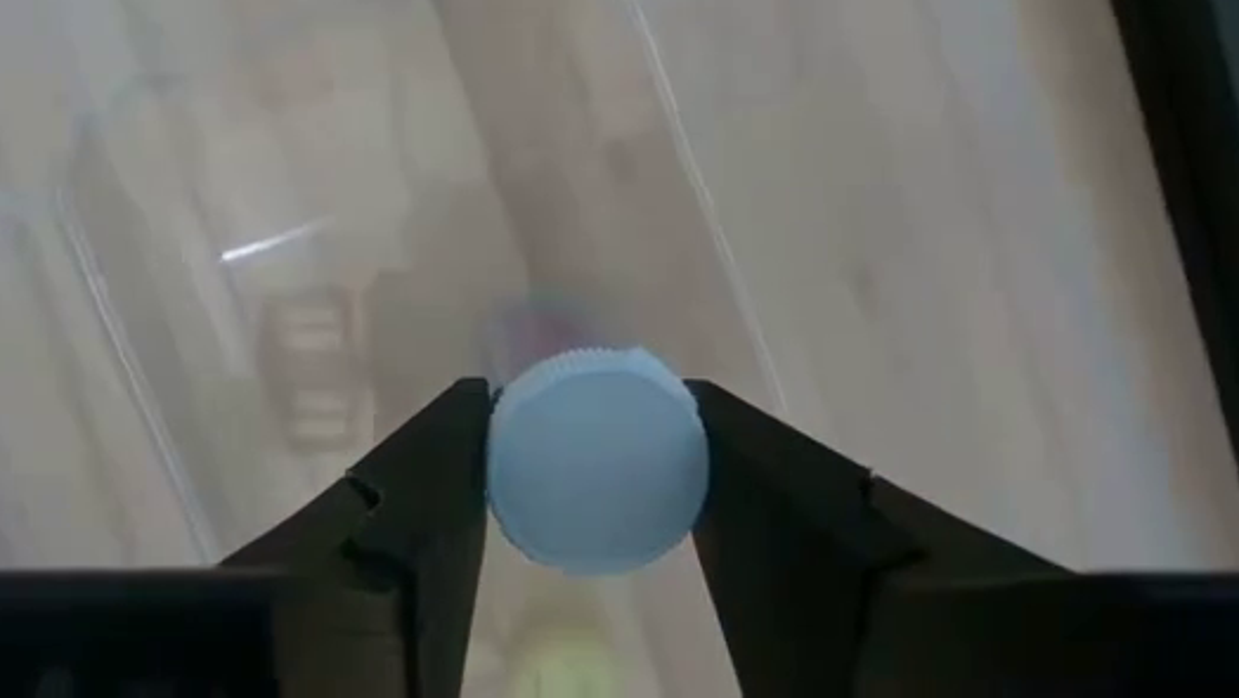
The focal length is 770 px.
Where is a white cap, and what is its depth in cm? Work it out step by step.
Position in the image: (597, 429)
Edge pixels: (598, 351), (598, 573)
Apparent size = 573 - 351 = 222 px
Real size ~ 2.6 cm
Distance from the camera = focal length * real size / apparent size = 770 * 2.6 / 222 = 9.0 cm
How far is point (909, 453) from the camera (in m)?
0.159
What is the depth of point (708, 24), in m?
0.152
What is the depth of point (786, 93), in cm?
15.4
